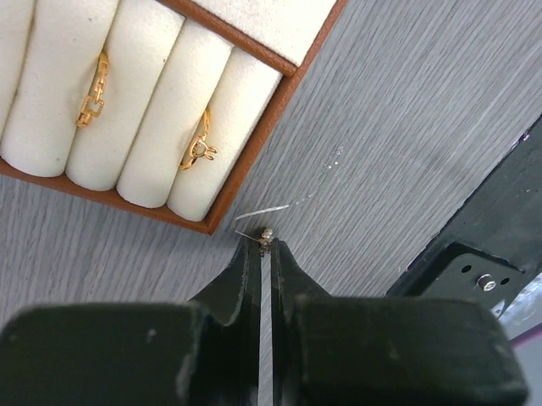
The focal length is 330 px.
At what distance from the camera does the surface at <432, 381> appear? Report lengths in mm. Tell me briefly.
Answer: It's roughly 30mm from the lens.
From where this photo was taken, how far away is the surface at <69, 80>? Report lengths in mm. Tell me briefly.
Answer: Depth: 82mm.
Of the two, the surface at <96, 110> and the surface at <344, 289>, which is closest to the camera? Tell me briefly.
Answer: The closer one is the surface at <96, 110>.
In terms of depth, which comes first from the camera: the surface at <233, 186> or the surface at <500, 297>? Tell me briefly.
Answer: The surface at <233, 186> is nearer.
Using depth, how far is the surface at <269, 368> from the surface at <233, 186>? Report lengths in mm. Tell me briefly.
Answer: Straight line: 161mm.
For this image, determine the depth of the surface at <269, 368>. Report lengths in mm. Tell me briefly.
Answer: That's 221mm.
